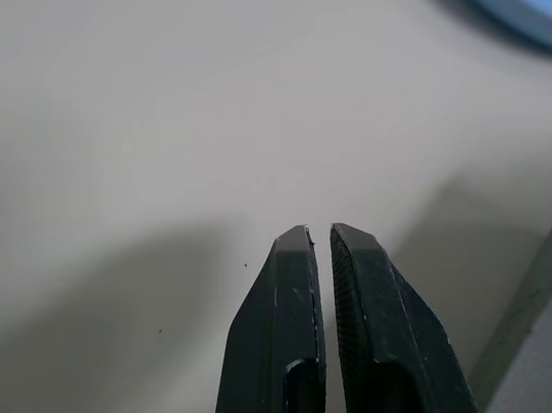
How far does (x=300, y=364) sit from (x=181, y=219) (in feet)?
0.279

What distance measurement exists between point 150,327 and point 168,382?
0.016 meters

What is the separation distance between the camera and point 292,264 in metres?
0.077

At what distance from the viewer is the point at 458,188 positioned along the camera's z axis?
0.161 metres

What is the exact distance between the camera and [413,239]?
0.484 feet

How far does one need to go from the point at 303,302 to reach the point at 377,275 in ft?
0.048

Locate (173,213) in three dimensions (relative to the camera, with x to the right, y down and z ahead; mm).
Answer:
(-34, 2, 135)

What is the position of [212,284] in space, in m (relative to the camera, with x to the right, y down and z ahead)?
(-0.019, 0.024, 0.125)

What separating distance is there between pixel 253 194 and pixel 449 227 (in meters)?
0.076

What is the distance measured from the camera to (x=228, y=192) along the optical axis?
14.2cm

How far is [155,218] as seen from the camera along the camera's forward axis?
13.3cm

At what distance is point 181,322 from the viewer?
0.116 metres

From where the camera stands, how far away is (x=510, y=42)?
0.211 meters

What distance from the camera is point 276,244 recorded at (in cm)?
8.5

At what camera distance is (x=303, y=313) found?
6.6 cm

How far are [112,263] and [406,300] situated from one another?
0.089 meters

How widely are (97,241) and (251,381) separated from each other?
8.5cm

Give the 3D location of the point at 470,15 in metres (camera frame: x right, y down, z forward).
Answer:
(0.106, -0.104, 0.213)
